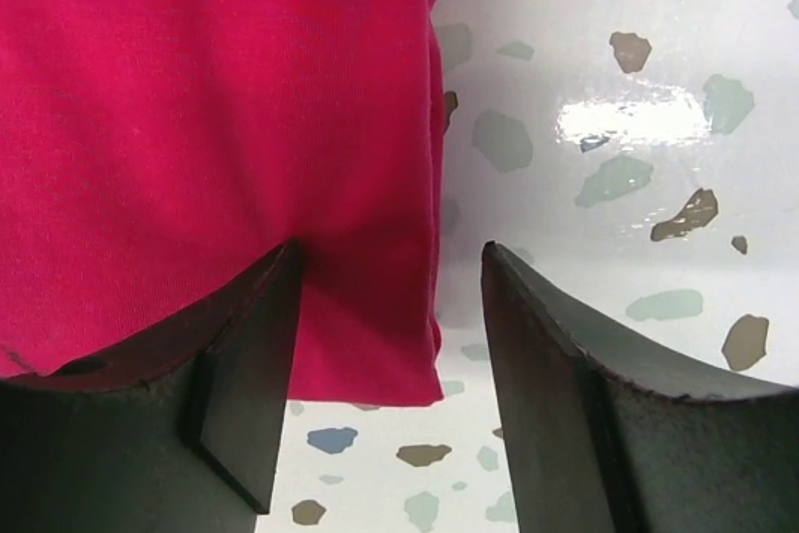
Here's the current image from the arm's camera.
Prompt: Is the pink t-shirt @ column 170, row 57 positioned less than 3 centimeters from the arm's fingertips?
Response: no

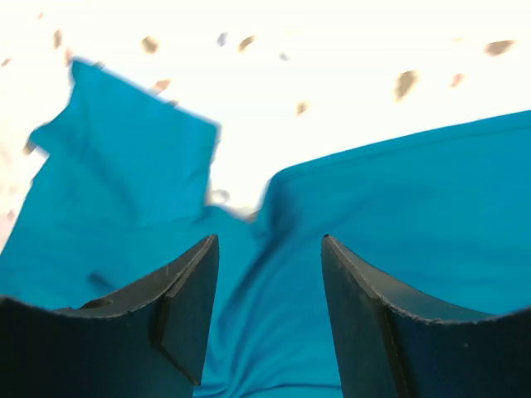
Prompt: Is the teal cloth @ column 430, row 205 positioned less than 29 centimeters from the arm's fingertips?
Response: yes

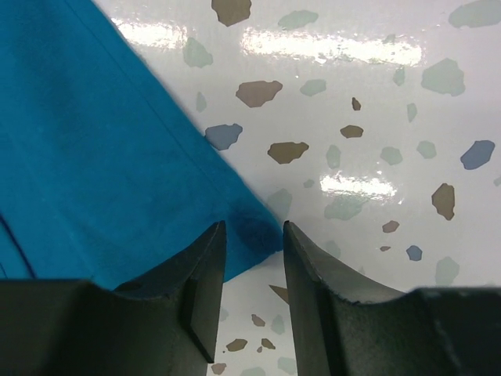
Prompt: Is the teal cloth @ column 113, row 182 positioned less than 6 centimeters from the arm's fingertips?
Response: no

